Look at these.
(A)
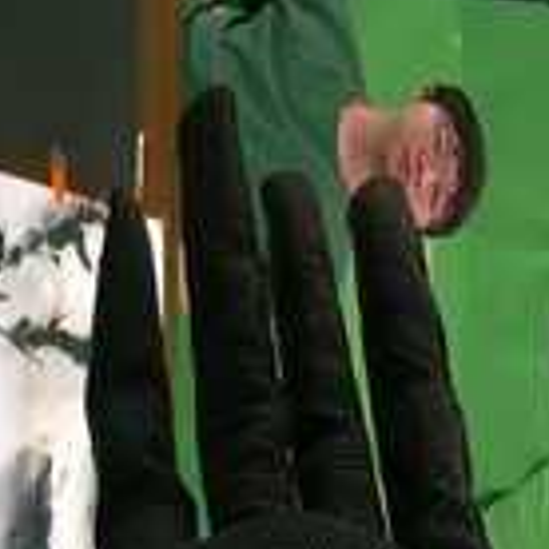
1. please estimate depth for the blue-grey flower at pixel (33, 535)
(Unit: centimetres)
25 cm
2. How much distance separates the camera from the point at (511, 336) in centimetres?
139 cm
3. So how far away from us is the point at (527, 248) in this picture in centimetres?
138 cm
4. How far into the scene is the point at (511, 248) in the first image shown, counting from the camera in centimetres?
139 cm
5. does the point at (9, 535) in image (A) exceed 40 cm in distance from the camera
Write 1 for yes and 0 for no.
0
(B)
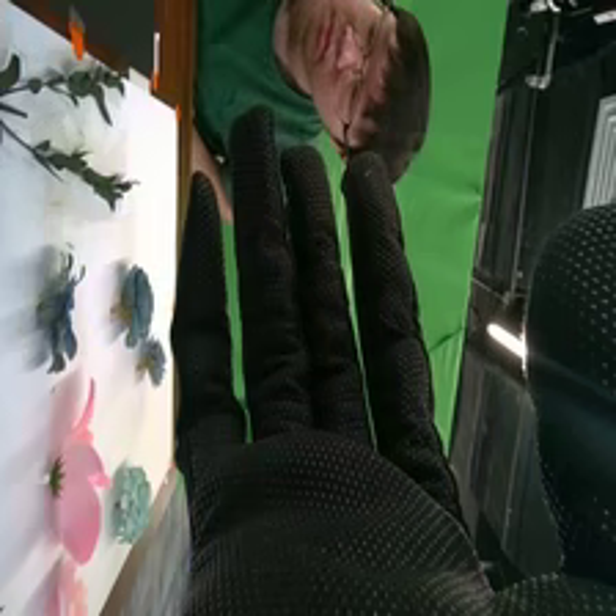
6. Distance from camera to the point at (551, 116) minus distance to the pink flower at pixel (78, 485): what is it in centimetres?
207 cm
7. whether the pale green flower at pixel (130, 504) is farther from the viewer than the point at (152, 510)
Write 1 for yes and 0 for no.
0
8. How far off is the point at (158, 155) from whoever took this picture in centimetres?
36 cm
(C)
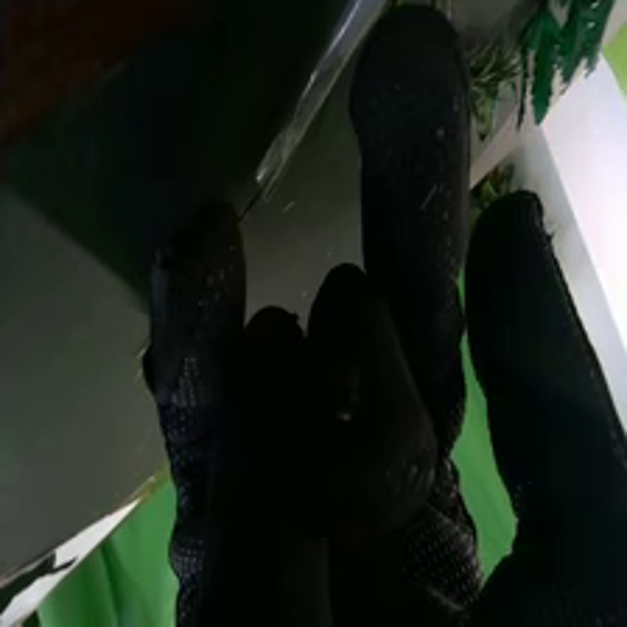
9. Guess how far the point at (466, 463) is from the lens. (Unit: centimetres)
130 cm
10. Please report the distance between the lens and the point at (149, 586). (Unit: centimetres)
124 cm
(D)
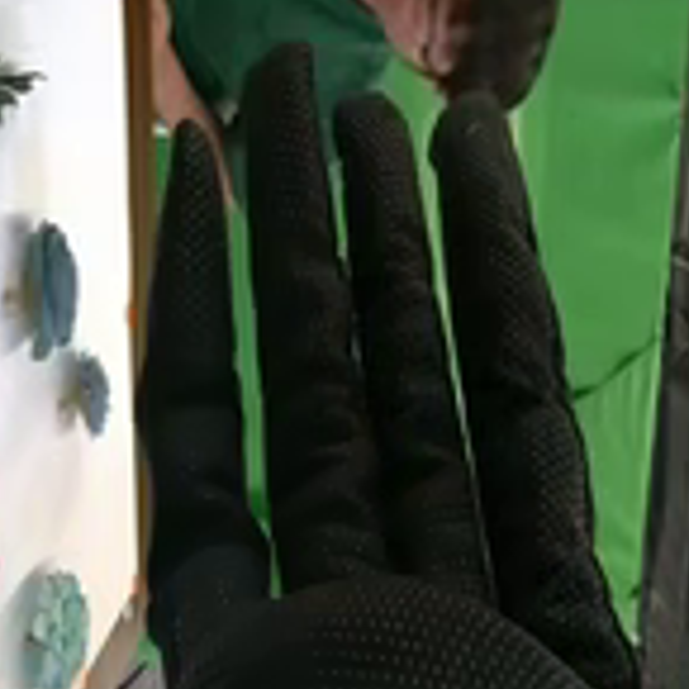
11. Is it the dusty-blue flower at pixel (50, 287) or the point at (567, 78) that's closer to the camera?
The dusty-blue flower at pixel (50, 287)
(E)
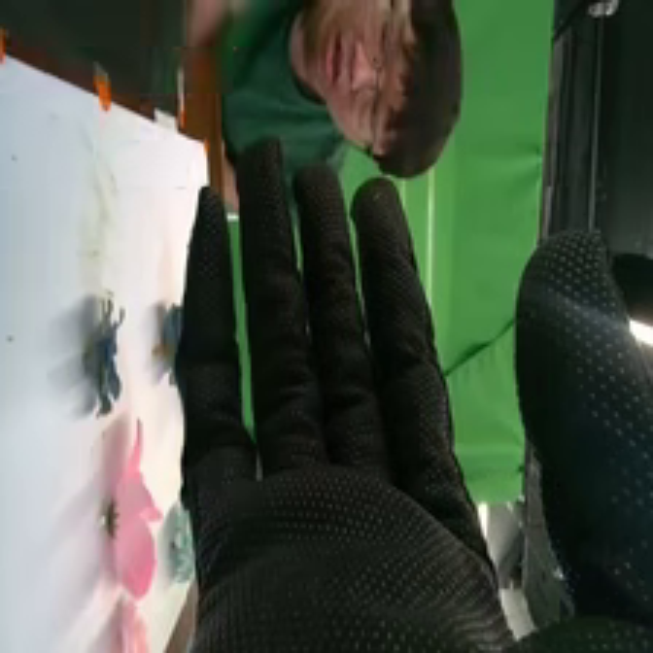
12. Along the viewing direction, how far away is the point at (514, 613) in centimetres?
275 cm
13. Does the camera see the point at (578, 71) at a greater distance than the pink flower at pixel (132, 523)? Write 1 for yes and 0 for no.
1
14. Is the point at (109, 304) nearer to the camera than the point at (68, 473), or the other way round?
The point at (68, 473)
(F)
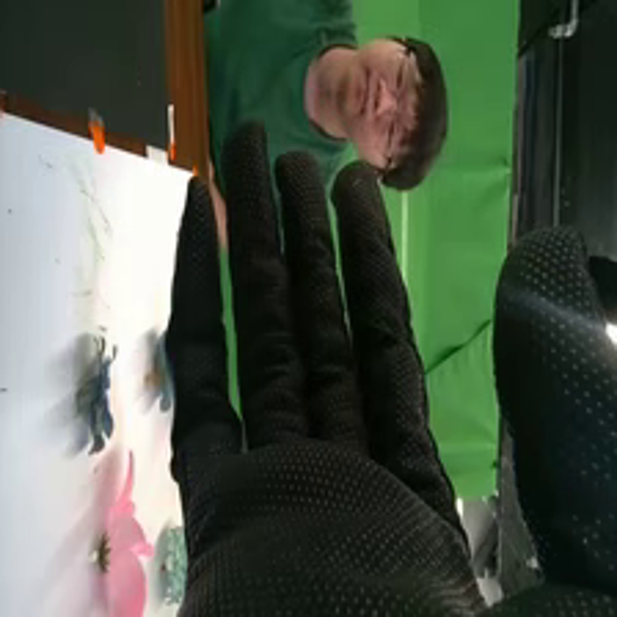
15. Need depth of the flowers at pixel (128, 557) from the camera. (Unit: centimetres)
24 cm
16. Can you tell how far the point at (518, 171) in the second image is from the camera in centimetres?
259 cm
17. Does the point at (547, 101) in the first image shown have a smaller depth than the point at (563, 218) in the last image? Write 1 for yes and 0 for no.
1
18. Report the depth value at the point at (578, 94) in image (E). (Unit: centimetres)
246 cm
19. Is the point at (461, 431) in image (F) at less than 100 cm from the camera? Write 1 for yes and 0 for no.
0
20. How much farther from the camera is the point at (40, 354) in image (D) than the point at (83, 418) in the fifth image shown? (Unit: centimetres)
10 cm
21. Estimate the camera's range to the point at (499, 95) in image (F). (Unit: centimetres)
131 cm
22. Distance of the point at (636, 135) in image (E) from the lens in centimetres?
208 cm
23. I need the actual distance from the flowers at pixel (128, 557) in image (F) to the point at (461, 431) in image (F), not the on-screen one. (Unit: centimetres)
147 cm
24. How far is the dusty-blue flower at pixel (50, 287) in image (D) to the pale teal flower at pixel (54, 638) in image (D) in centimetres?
12 cm
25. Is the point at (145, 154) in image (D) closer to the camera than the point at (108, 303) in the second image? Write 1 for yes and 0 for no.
0
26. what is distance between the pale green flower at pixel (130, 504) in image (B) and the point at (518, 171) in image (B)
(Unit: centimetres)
307 cm
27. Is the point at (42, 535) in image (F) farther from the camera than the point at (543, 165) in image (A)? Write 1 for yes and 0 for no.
0
